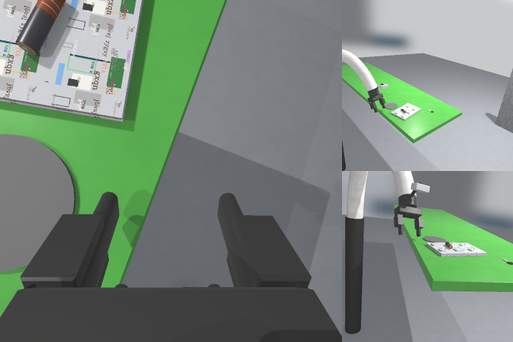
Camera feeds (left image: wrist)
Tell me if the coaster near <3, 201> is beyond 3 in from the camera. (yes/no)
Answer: Yes.
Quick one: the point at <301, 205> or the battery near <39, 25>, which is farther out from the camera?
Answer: The point at <301, 205>.
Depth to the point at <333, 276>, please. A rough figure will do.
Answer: 35 in.
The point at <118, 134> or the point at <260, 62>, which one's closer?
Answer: The point at <118, 134>.
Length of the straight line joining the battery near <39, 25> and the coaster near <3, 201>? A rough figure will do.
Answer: 5 in.
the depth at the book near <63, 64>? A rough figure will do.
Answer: 7 in.
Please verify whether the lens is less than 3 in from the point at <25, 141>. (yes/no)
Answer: No.
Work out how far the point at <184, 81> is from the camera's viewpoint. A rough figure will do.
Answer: 8 in.
